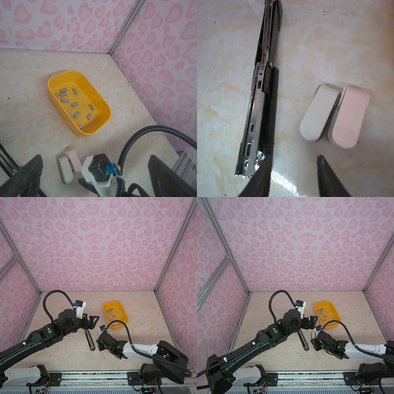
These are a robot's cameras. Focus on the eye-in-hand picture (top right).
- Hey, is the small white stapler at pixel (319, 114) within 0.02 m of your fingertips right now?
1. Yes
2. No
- 2
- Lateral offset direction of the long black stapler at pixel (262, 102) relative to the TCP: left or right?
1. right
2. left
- 2
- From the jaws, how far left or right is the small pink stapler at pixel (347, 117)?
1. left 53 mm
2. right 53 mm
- 2
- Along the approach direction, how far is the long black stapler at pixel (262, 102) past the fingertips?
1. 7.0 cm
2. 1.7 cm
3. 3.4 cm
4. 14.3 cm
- 1
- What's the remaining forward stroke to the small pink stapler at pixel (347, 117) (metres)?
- 0.024 m
